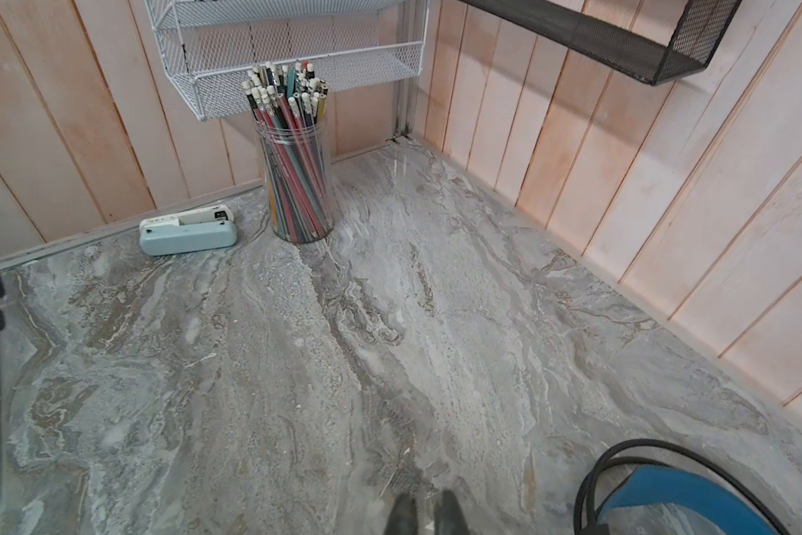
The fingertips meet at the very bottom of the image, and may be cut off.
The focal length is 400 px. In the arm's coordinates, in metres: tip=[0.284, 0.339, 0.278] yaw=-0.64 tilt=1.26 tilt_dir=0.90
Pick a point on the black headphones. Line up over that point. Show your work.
Black headphones: at (727, 508)
Spot straight below the gripper: below the picture
Gap right in the picture ≈ 0.282 m
Gap up in the picture ≈ 0.083 m
Picture right, in the arm's axes = (cos(yaw), sin(yaw)) = (cos(-0.64), sin(-0.64)) = (0.802, -0.597)
Picture up, in the arm's axes = (-sin(yaw), cos(yaw)) = (0.597, 0.802)
Move = gap right · picture right + gap up · picture up = 0.282 · (0.802, -0.597) + 0.083 · (0.597, 0.802) = (0.276, -0.102) m
New position = tip + move = (0.284, 0.339) + (0.276, -0.102) = (0.560, 0.237) m
Length of the move = √(0.276² + (-0.102)²) = 0.294 m
Lined up before moving (within 0.02 m)? 0.294 ≥ 0.02, so no
